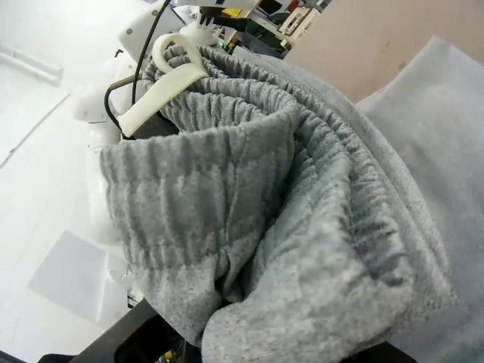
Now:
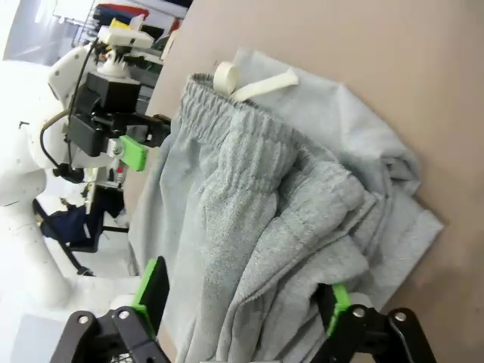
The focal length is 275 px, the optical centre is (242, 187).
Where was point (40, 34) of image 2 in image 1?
out of view
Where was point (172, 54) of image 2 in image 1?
[316, 22]
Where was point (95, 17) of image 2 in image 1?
out of view
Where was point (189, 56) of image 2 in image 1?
[343, 28]
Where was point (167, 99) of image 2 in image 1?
[306, 63]
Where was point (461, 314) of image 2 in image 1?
out of view
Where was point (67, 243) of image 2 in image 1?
hidden
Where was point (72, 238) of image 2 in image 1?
hidden
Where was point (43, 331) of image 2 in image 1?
[79, 254]
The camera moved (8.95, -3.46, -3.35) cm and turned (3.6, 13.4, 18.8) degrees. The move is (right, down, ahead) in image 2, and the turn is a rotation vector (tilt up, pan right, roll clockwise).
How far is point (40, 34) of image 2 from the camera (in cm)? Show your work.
Match in image 1: out of view, so can't triangulate
Estimated depth: about 311.3 cm
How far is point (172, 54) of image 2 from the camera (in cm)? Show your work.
Match in image 1: (316, 22)
Lens distortion: too large to triangulate
Estimated depth: about 61.5 cm
